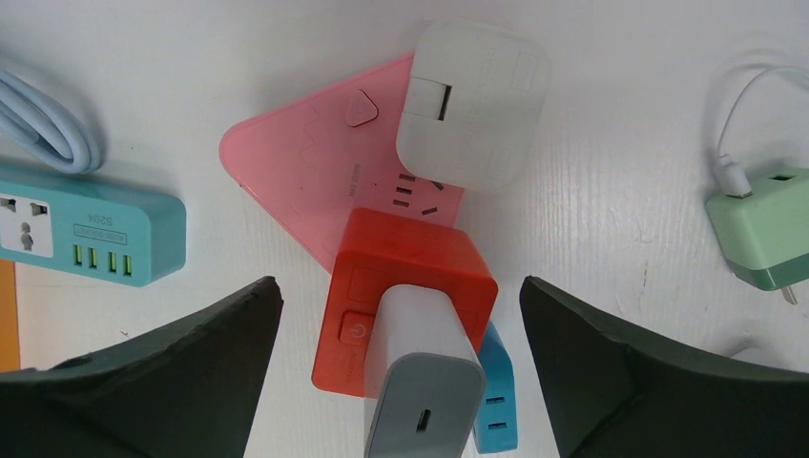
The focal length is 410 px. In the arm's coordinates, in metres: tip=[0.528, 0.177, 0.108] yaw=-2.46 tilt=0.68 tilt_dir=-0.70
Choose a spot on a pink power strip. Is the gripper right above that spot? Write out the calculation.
Pink power strip: at (307, 155)
Spot straight below the gripper: (401, 281)
Gap right in the picture ~ -0.051 m
Gap up in the picture ~ 0.044 m
Picture right, in the arm's axes = (cos(yaw), sin(yaw)) = (cos(-2.46), sin(-2.46)) = (-0.777, -0.630)
Picture up, in the arm's axes = (-sin(yaw), cos(yaw)) = (0.630, -0.777)
Move = gap right * picture right + gap up * picture up = -0.051 * (-0.777, -0.630) + 0.044 * (0.630, -0.777) = (0.067, -0.002) m
Target = tip + move = (0.528, 0.177) + (0.067, -0.002) = (0.595, 0.175) m
Distance to move = sqrt(0.067**2 + (-0.002)**2) = 0.067 m
Lined up (within 0.02 m)? 0.067 >= 0.02, so no
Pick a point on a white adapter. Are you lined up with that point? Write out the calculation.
White adapter: at (481, 67)
Spot straight below the gripper: (401, 281)
Gap right in the picture ~ 0.027 m
Gap up in the picture ~ 0.079 m
Picture right, in the arm's axes = (cos(yaw), sin(yaw)) = (cos(-2.46), sin(-2.46)) = (-0.777, -0.630)
Picture up, in the arm's axes = (-sin(yaw), cos(yaw)) = (0.630, -0.777)
Move = gap right * picture right + gap up * picture up = 0.027 * (-0.777, -0.630) + 0.079 * (0.630, -0.777) = (0.029, -0.078) m
Target = tip + move = (0.528, 0.177) + (0.029, -0.078) = (0.557, 0.099) m
Distance to move = sqrt(0.029**2 + (-0.078)**2) = 0.083 m
Lined up (within 0.02 m)? 0.083 >= 0.02, so no
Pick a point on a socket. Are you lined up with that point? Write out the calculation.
Socket: at (96, 229)
Spot straight below the gripper: (401, 281)
Gap right in the picture ~ -0.183 m
Gap up in the picture ~ 0.002 m
Picture right, in the arm's axes = (cos(yaw), sin(yaw)) = (cos(-2.46), sin(-2.46)) = (-0.777, -0.630)
Picture up, in the arm's axes = (-sin(yaw), cos(yaw)) = (0.630, -0.777)
Move = gap right * picture right + gap up * picture up = -0.183 * (-0.777, -0.630) + 0.002 * (0.630, -0.777) = (0.143, 0.114) m
Target = tip + move = (0.528, 0.177) + (0.143, 0.114) = (0.671, 0.291) m
Distance to move = sqrt(0.143**2 + 0.114**2) = 0.183 m
Lined up (within 0.02 m)? 0.183 >= 0.02, so no
